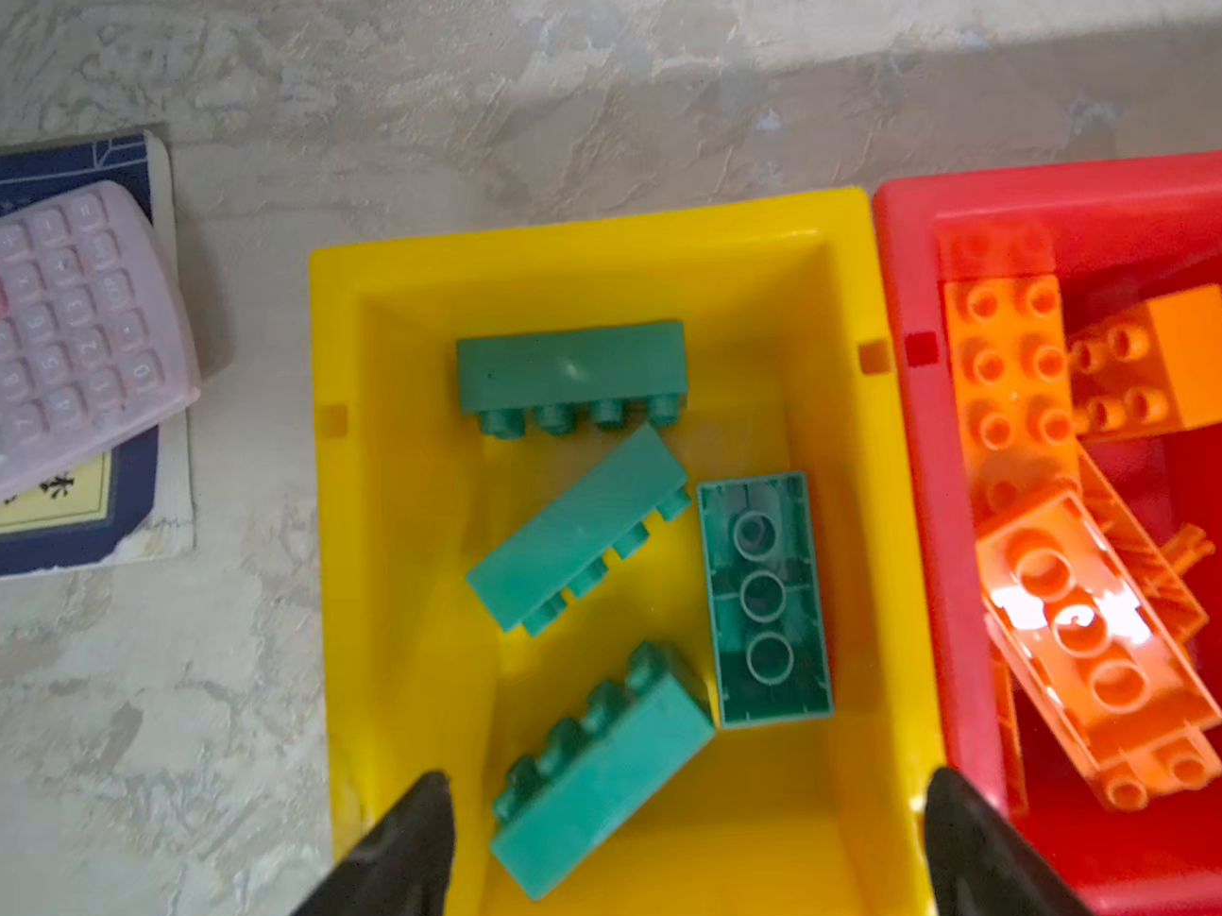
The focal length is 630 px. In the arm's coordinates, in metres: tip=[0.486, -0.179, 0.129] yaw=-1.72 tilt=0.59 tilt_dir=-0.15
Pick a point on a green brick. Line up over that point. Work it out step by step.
Green brick: at (612, 757)
Where the gripper would land: (681, 672)
Gap right in the picture ~ -0.018 m
Gap up in the picture ~ -0.019 m
Picture right, in the arm's axes = (cos(yaw), sin(yaw)) = (cos(-1.72), sin(-1.72)) = (-0.149, -0.989)
Picture up, in the arm's axes = (-sin(yaw), cos(yaw)) = (0.989, -0.149)
Move = gap right * picture right + gap up * picture up = -0.018 * (-0.149, -0.989) + (-0.019) * (0.989, -0.149) = (-0.016, 0.021) m
New position = tip + move = (0.486, -0.179) + (-0.016, 0.021) = (0.470, -0.158) m
Distance to move = sqrt((-0.016)**2 + 0.021**2) = 0.026 m
Lined up before moving (within 0.02 m)? 0.026 >= 0.02, so no
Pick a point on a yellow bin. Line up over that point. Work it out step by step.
Yellow bin: at (763, 875)
Where the gripper would land: (681, 672)
Gap right in the picture ~ 0.022 m
Gap up in the picture ~ -0.050 m
Picture right, in the arm's axes = (cos(yaw), sin(yaw)) = (cos(-1.72), sin(-1.72)) = (-0.149, -0.989)
Picture up, in the arm's axes = (-sin(yaw), cos(yaw)) = (0.989, -0.149)
Move = gap right * picture right + gap up * picture up = 0.022 * (-0.149, -0.989) + (-0.050) * (0.989, -0.149) = (-0.053, -0.014) m
New position = tip + move = (0.486, -0.179) + (-0.053, -0.014) = (0.433, -0.193) m
Distance to move = sqrt((-0.053)**2 + (-0.014)**2) = 0.055 m
Lined up before moving (within 0.02 m)? 0.055 >= 0.02, so no
